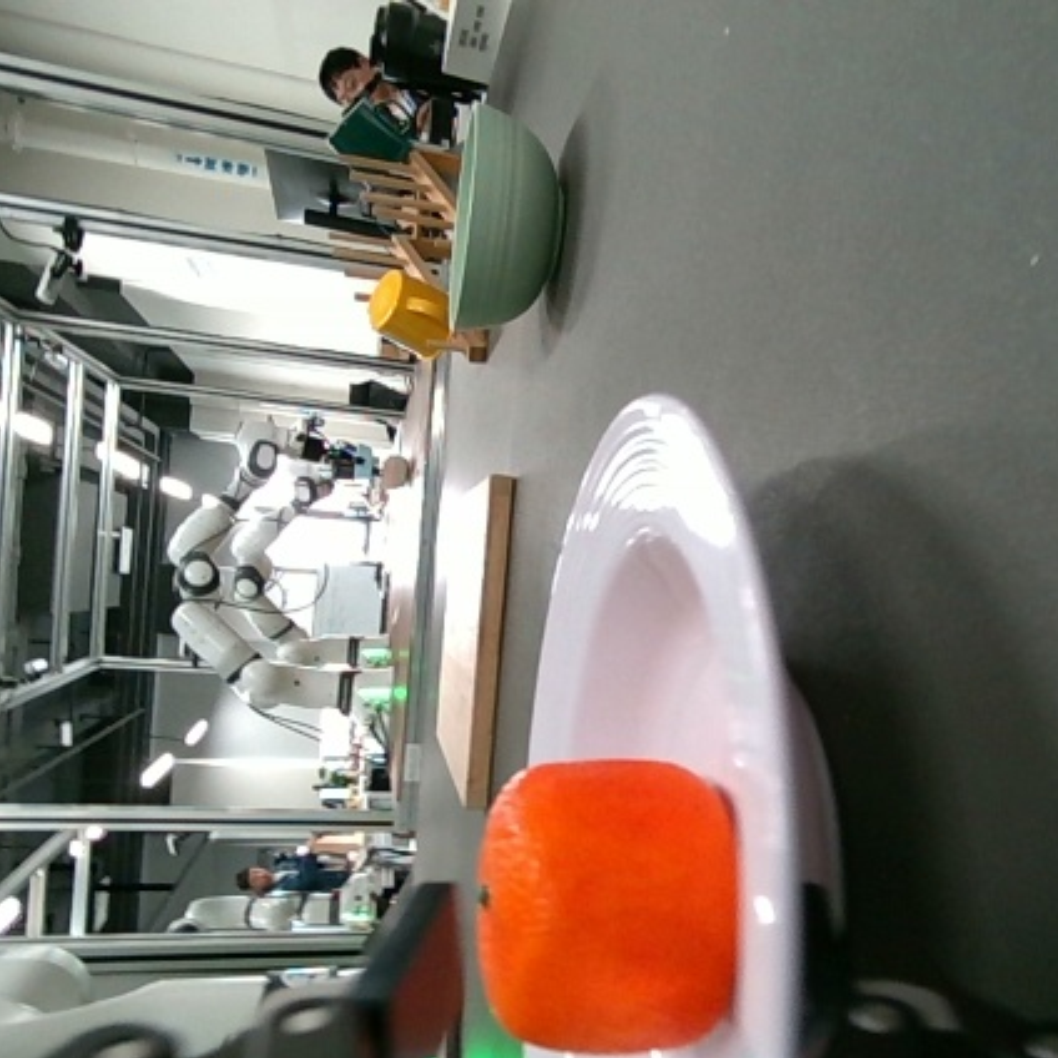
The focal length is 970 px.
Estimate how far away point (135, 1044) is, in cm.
11.1
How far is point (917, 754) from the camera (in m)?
0.165
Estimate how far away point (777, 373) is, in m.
0.240
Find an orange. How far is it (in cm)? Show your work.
Position in the image: (612, 904)
Edge pixels: (608, 759), (608, 1054)
Size in the image = 1054 - 759 = 295 px
Physical size ≈ 5.9 cm
Distance from the camera = focal length · physical size / size in the image = 970 · 5.9 / 295 = 19.4 cm
